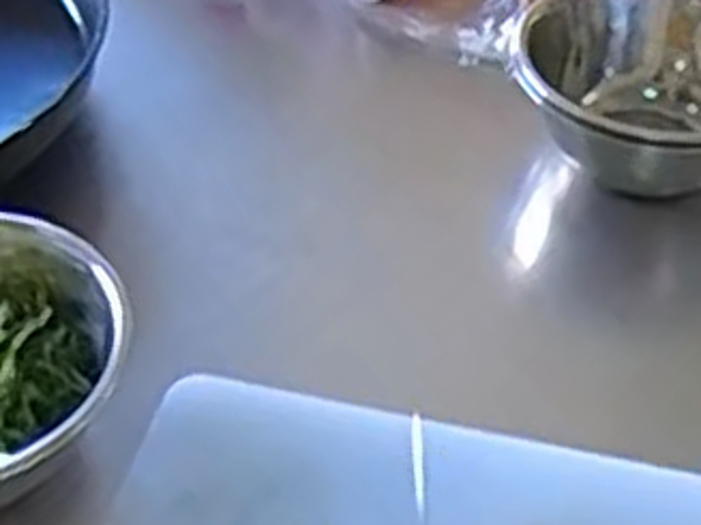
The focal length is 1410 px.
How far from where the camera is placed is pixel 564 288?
583 millimetres

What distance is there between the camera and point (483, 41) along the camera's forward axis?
0.592m

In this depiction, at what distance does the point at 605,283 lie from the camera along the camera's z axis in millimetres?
581

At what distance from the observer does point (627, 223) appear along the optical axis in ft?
1.867

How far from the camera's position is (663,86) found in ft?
1.853

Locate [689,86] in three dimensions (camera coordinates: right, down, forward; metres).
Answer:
(0.136, -0.071, 0.562)

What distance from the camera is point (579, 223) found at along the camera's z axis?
1.872 ft

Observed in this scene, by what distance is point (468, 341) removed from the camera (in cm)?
59.5

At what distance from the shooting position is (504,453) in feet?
1.419

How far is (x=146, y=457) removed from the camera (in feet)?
1.441
